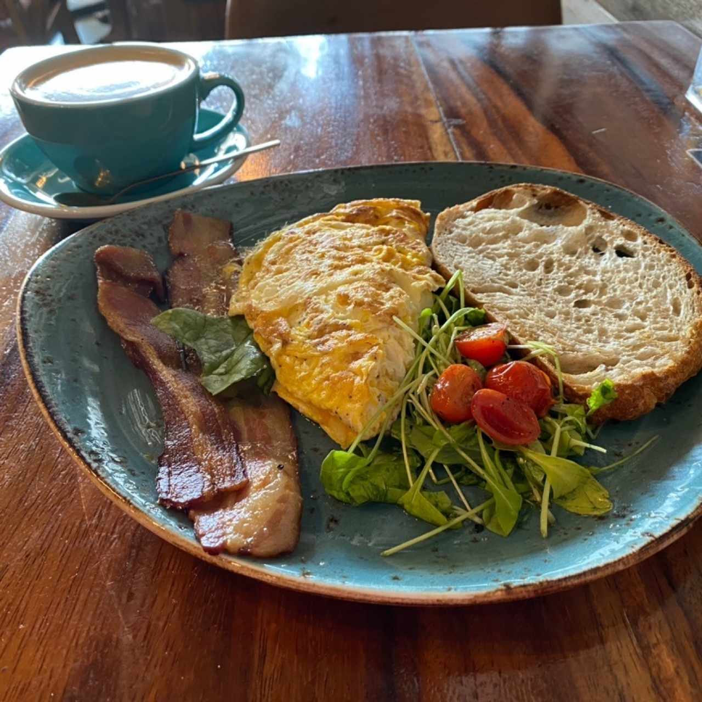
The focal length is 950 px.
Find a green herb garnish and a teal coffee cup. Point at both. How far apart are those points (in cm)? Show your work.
Green herb garnish: pixel (468, 445), depth ~ 37.4 cm
Teal coffee cup: pixel (119, 112), depth ~ 47.1 cm
Gap across the image ~ 22.4 cm
Depth gap = 47.1 - 37.4 = 9.7 cm
Straight-line distance = sqrt(gap across the image**2 + depth gap**2) = sqrt(22.4**2 + 9.7**2) = 24.4 cm
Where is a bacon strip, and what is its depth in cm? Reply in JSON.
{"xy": [248, 416], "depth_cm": 38.8}
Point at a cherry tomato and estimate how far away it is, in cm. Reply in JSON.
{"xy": [504, 418], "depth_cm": 36.5}
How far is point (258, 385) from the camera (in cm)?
40.4
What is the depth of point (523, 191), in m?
0.496
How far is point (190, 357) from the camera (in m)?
0.417
